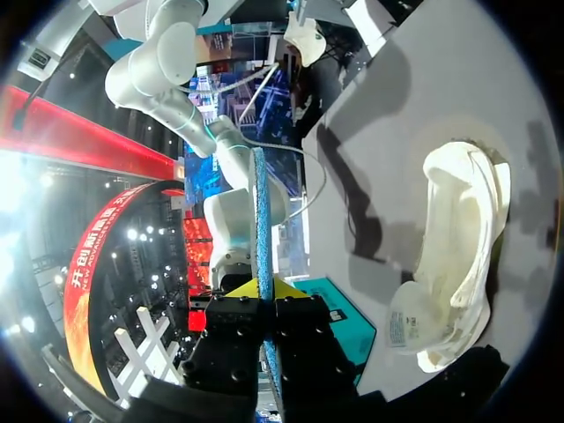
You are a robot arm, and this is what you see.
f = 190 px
Taking depth into account, what's the distance between pixel [136, 295] and pixel [251, 57] (centimetres)? 718.3cm
Give the 3D distance separating pixel [254, 315] and pixel [237, 309]. Answer in centimetres. 0.8cm
Can you tell how far pixel [136, 295] is from the camera (centimetres)? 381.6cm
For this image, determine the depth of pixel [415, 269]. Answer in centimetres. 24.1cm
whats closer to the camera pixel [237, 309] or pixel [433, 193] pixel [237, 309]
How far is pixel [433, 193] to pixel [415, 269] (centimetres)? 13.3cm
From the camera's viewpoint, is pixel [251, 57] closer in than pixel [254, 315]? nope
